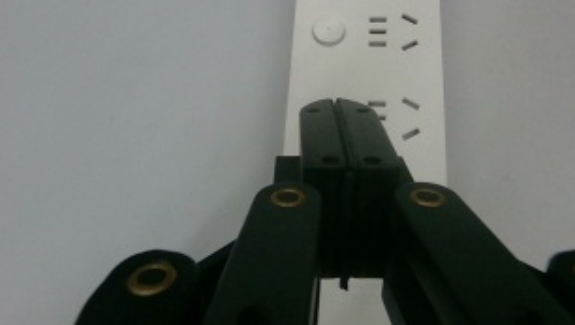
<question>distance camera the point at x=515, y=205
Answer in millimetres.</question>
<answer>184 mm</answer>
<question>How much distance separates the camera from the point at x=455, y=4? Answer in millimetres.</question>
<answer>218 mm</answer>
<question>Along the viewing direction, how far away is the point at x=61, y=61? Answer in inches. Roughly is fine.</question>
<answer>9 in</answer>
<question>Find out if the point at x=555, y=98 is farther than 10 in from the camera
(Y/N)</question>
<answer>N</answer>
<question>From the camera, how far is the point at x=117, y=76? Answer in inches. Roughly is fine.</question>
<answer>9 in</answer>
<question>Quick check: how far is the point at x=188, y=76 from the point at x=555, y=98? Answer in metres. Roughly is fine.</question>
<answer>0.19 m</answer>
